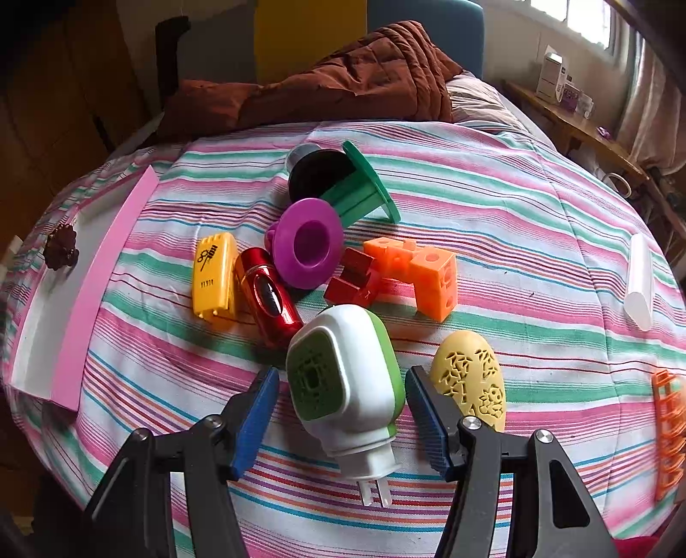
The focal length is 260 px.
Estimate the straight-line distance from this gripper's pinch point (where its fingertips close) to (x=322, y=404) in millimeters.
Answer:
35

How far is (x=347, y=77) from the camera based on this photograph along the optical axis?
0.29 meters

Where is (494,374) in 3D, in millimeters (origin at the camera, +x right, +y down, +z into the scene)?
(76, 37, 112)

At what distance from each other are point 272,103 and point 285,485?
41.8 centimetres

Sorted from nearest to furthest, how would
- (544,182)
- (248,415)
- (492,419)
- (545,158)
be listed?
(248,415) < (492,419) < (544,182) < (545,158)

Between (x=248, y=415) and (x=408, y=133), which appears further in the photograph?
(x=408, y=133)

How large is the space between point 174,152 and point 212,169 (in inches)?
6.38

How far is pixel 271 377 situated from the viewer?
10.5 cm

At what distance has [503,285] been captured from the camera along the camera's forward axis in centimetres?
16.9

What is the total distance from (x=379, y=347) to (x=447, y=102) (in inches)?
16.96

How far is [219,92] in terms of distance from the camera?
0.910 feet

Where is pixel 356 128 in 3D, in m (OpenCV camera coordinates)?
(0.019, -0.211, 0.276)

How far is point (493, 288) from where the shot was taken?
0.551ft

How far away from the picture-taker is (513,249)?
0.611ft

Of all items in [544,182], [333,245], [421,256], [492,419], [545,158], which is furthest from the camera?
[545,158]

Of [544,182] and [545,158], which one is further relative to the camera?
[545,158]

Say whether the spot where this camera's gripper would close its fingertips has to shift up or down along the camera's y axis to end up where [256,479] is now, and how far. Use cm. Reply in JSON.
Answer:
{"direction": "down", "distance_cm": 5.7}

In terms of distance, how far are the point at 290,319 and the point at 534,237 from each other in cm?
22.5

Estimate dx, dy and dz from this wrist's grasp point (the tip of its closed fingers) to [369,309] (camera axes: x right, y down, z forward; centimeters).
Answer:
(1.6, -3.1, 3.4)

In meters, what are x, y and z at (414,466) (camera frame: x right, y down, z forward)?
(0.038, 0.086, 0.113)

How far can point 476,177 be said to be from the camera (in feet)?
0.78

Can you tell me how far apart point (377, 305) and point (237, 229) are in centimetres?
12.9

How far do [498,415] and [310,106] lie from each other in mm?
393

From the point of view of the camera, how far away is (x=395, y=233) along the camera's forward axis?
198 mm

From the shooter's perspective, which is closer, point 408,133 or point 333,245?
point 333,245

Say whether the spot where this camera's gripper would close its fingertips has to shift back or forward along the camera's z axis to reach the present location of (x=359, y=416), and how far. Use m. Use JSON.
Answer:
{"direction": "back", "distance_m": 0.042}

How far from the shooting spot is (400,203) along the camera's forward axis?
8.47 inches
